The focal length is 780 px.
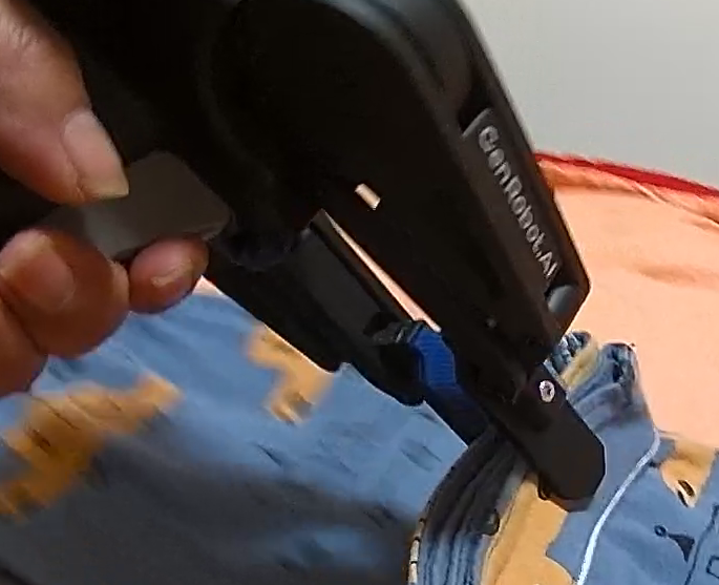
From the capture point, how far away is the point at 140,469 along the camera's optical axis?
26.2 centimetres

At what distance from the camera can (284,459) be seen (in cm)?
27.0

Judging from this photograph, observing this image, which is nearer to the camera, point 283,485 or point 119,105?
point 119,105

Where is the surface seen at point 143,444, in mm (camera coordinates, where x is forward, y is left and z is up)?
(275, 79, -53)

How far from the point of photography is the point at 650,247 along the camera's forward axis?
0.504 m

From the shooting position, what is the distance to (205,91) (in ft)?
0.435

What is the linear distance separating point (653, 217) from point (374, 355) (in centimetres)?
41.9

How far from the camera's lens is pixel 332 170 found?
5.38 inches

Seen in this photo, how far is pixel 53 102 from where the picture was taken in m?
0.121

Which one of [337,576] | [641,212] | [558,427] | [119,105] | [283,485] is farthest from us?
[641,212]

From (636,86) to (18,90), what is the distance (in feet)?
3.000

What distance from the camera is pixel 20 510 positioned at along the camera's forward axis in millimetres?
240

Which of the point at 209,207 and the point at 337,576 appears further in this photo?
the point at 337,576

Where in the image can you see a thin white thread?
(590, 546)

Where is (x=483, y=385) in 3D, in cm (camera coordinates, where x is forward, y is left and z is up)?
(15.7, -2.5, -1.9)

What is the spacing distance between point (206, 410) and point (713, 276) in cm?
33.6

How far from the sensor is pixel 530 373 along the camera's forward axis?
154 millimetres

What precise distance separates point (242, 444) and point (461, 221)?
17.0 cm
